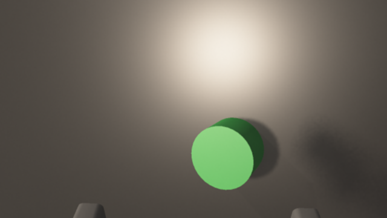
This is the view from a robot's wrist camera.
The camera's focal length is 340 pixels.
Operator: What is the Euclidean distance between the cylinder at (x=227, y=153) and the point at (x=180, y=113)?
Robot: 6.0 cm
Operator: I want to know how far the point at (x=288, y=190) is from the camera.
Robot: 24.6 cm
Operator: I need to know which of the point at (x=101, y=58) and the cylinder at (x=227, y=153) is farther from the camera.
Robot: the point at (x=101, y=58)
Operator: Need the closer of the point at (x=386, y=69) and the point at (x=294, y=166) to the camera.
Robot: the point at (x=386, y=69)
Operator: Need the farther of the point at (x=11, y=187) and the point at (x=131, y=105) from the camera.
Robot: the point at (x=11, y=187)
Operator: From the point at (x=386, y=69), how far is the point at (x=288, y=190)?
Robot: 10.4 cm
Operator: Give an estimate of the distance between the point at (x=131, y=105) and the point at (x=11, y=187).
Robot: 20.5 cm
